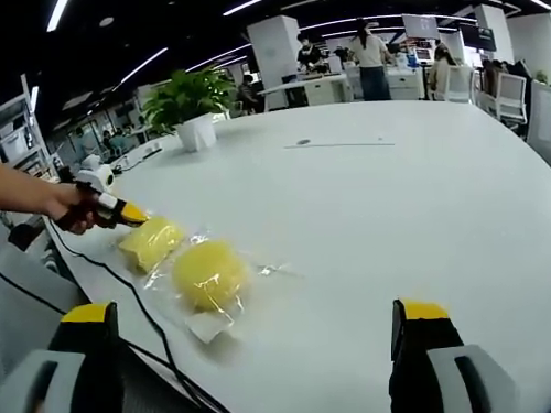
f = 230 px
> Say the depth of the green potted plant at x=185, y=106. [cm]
It's 76.1 cm away.
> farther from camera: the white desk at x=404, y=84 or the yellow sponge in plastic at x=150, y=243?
My answer is the white desk.
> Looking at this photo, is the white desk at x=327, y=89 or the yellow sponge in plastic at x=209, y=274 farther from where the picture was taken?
The farther one is the white desk.
